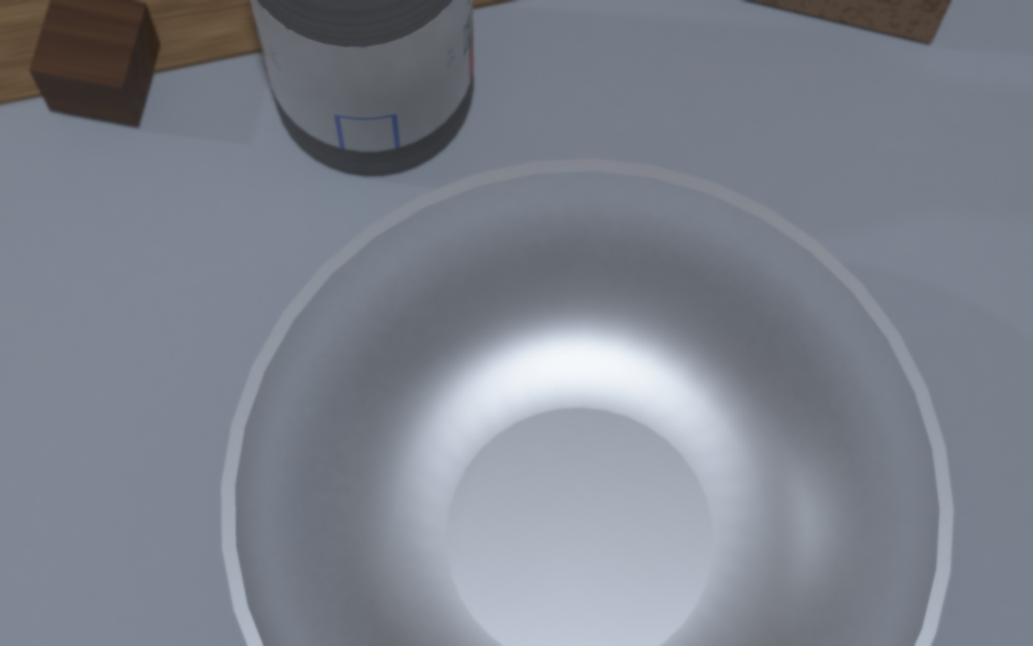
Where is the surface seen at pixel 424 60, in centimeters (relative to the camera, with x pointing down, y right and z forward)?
(-5.8, -2.1, 44.8)

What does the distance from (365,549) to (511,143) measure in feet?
0.363

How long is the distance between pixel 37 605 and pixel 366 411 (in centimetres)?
8.8

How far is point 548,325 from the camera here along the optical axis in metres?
0.481

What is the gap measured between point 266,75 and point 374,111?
58mm

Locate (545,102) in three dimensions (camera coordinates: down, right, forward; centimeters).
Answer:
(-5.5, 0.7, 50.8)

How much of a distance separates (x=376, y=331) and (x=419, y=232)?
1.02 inches

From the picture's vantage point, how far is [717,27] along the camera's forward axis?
20.30 inches

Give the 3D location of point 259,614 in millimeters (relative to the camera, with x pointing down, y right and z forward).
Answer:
(62, -55, 432)

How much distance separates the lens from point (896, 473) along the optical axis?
1.480 ft

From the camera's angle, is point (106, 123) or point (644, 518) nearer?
point (644, 518)

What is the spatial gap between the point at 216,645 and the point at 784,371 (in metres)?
0.146

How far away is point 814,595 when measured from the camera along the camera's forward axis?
45.8 centimetres

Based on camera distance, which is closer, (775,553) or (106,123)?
(775,553)

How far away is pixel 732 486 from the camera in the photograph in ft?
1.553

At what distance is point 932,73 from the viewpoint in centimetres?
51.2

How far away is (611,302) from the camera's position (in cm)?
48.0

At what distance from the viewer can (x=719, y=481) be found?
47.4 cm

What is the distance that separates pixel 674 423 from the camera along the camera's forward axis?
1.569 feet

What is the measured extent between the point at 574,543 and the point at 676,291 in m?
0.064

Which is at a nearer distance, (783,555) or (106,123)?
(783,555)
